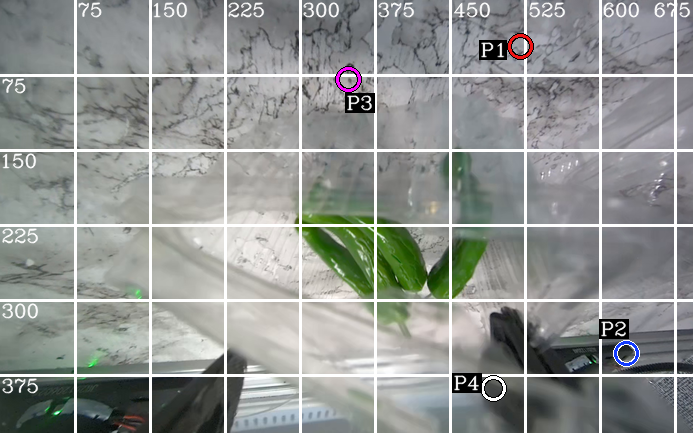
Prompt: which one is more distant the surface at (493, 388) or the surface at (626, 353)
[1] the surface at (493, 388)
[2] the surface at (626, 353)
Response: [2]

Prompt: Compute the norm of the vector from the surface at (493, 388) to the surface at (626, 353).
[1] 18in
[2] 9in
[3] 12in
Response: [1]

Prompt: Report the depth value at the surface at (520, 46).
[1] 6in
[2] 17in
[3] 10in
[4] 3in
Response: [1]

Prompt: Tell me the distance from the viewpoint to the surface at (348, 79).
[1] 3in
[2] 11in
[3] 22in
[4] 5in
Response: [4]

